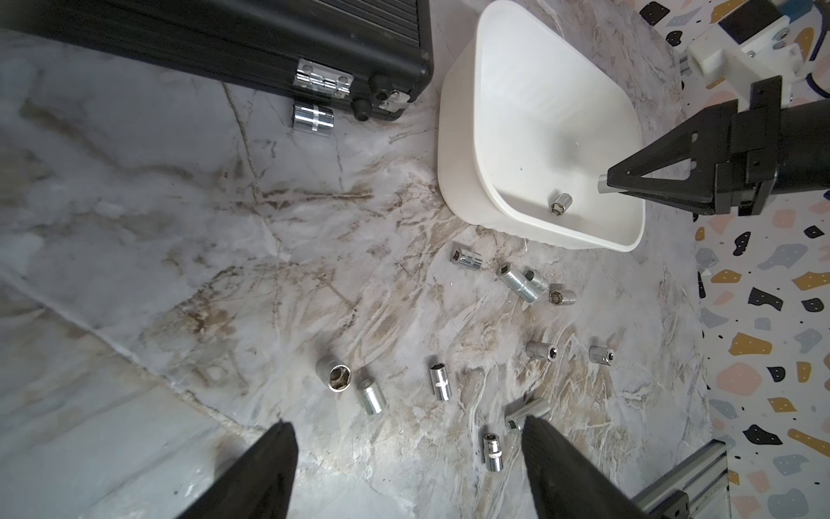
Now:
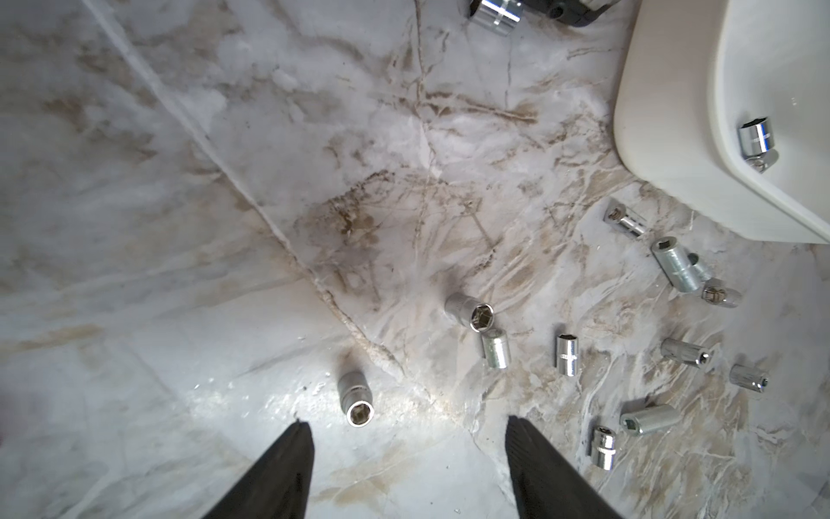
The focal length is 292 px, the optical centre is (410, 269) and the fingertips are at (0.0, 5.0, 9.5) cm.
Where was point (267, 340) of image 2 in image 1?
[123, 457]
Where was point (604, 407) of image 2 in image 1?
[488, 416]
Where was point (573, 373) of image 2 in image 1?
[449, 396]
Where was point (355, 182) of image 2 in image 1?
[202, 283]
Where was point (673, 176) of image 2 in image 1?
[489, 221]
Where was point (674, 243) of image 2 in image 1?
[510, 267]
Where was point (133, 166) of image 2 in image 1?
out of view
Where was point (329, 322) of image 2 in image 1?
[194, 420]
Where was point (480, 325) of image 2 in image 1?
[342, 384]
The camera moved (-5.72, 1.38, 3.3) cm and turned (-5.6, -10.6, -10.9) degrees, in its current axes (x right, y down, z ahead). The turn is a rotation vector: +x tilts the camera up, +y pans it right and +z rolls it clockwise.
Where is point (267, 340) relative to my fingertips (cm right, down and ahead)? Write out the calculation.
Match in image 1: (123, 457)
Lens distortion: small
With the camera's turn undone = (123, 457) rotated by (5.6, 10.6, 10.9) degrees = (202, 354)
Shift in x = 202 − 267 = -65 px
Pixels from centre = 202 − 410 = -208 px
Depth = (focal length × move right − pixels from centre × move ahead) ÷ shift = (292 × (-5.72) − (-208) × 3.3) ÷ (-65) = (-1670.24 − (-686.4)) ÷ (-65) = -983.84 ÷ (-65) = 15.1 cm
Right of the camera ≈ -7.4 cm
Down from the camera ≈ 3.4 cm
Offset = (right, down, depth) − fingertips = (-7.4, 3.4, 15.1) − (0.0, 5.0, 9.5) = (-7.4, -1.6, 5.6) cm
Would the fingertips close on that exact spot? no
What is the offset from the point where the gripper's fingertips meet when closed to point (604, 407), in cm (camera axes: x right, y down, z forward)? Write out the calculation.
Match in image 1: (488, 416)
Lens distortion: small
With the camera's turn undone = (488, 416) rotated by (5.6, 10.6, 10.9) degrees = (516, 406)
Shift in x = 516 − 604 = -88 px
Pixels from centre = 516 − 410 = 106 px
Depth = (focal length × move right − pixels from centre × move ahead) ÷ shift = (292 × (-5.72) − 106 × 3.3) ÷ (-88) = (-1670.24 − 349.8) ÷ (-88) = -2020.04 ÷ (-88) = 23.0 cm
Right of the camera ≈ 15.3 cm
Down from the camera ≈ 10.1 cm
Offset = (right, down, depth) − fingertips = (15.3, 10.1, 23.0) − (0.0, 5.0, 9.5) = (15.3, 5.1, 13.5) cm
Would the fingertips close on that exact spot? no
